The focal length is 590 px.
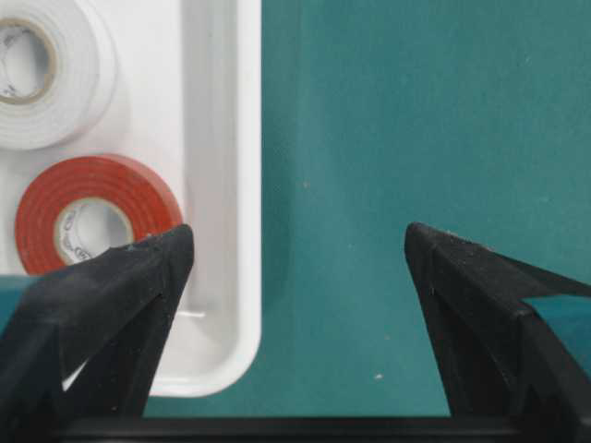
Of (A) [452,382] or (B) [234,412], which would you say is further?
(B) [234,412]

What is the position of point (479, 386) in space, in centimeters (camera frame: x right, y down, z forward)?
(4.2, 3.6, 12.6)

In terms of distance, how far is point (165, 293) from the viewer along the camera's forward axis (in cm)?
14.4

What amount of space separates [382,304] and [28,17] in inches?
8.15

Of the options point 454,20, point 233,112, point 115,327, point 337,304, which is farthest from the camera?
point 337,304

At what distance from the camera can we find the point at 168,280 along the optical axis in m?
0.144

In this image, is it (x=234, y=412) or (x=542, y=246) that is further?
(x=234, y=412)

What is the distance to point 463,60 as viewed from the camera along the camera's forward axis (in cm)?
26.6

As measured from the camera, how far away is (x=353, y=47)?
268 millimetres

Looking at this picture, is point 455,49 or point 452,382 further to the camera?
point 455,49

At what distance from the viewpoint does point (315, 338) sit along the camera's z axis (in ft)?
0.956

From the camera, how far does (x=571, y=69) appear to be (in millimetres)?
264

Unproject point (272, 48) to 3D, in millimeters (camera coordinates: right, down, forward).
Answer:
(-6, -78, 270)

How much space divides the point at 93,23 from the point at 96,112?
3.9 centimetres

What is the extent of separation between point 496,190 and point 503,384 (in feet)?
0.545

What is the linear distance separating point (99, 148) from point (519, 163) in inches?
7.80

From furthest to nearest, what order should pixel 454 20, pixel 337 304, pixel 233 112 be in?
pixel 337 304
pixel 454 20
pixel 233 112

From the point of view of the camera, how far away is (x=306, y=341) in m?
0.292

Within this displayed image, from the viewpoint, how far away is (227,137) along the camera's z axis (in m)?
0.256

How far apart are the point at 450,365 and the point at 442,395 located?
0.577 ft

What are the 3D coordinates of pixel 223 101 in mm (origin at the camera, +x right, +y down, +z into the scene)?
(-27, -51, 259)

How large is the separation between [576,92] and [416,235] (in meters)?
0.165

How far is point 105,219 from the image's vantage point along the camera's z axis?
0.287m
